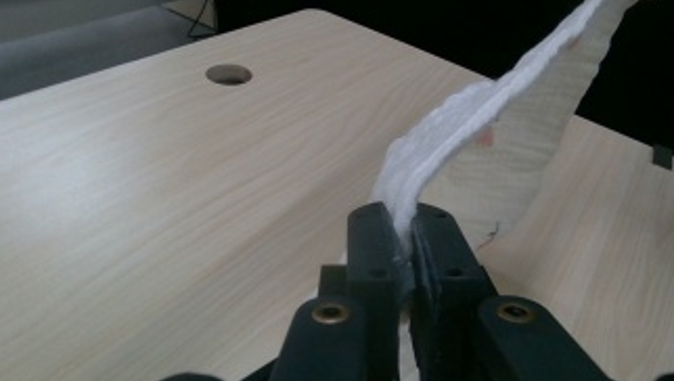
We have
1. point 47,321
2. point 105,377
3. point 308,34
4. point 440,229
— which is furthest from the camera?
point 308,34

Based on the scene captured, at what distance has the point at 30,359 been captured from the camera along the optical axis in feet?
0.800

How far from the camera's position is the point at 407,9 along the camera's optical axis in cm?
119.1

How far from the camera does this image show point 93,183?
0.353 meters

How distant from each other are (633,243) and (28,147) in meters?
0.505

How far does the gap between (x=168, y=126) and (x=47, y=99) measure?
0.118 meters

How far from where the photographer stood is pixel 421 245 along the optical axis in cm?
8.8

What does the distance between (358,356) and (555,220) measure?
372 mm

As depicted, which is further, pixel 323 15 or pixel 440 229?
pixel 323 15

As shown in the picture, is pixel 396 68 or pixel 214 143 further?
pixel 396 68

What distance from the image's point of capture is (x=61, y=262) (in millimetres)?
293

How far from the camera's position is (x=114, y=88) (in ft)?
1.500

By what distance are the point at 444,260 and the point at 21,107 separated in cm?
45.6

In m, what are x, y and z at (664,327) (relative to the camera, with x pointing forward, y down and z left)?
(0.306, 0.097, -0.232)

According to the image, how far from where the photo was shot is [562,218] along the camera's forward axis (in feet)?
1.263

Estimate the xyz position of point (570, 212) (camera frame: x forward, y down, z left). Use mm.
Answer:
(393, 19, -207)

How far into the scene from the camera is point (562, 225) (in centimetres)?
37.9
